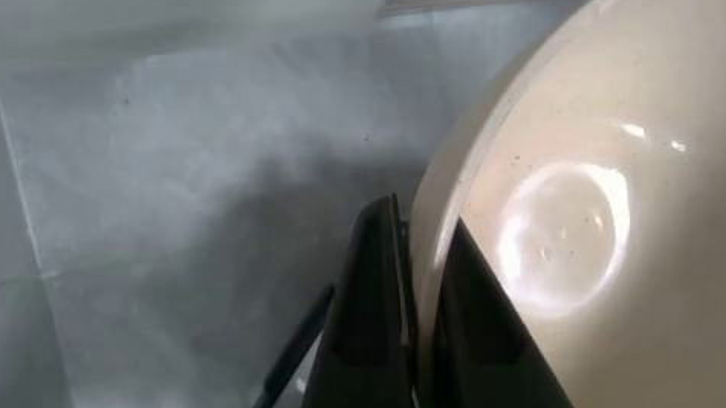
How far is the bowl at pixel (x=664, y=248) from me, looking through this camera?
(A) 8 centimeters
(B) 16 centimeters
B
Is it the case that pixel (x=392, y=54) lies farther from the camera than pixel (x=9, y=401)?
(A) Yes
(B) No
A
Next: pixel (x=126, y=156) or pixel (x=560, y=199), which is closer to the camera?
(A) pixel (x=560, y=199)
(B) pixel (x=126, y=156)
A
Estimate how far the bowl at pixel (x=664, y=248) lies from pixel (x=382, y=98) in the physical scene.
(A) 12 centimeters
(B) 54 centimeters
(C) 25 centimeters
B
